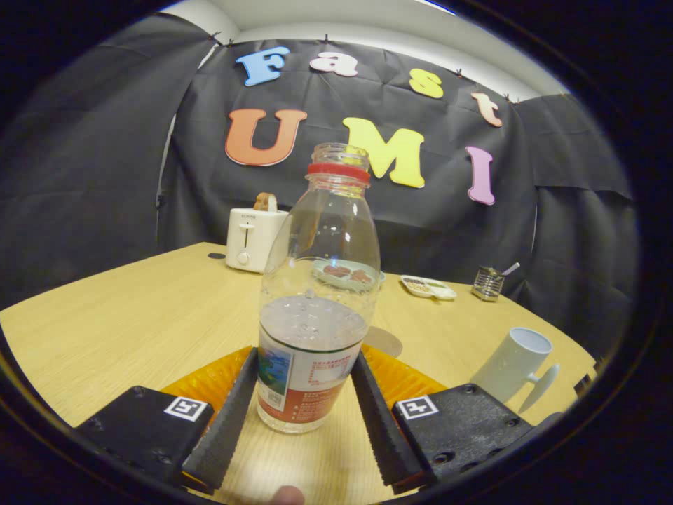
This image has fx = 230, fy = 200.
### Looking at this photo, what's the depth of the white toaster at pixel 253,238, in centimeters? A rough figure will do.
About 49 cm.

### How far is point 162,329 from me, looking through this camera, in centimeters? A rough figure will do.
About 22 cm.

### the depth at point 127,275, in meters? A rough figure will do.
About 0.33 m.

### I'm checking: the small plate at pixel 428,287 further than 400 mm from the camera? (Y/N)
Y.

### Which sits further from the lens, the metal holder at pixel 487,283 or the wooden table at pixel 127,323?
The metal holder.

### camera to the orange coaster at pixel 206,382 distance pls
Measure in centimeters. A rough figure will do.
About 8 cm.

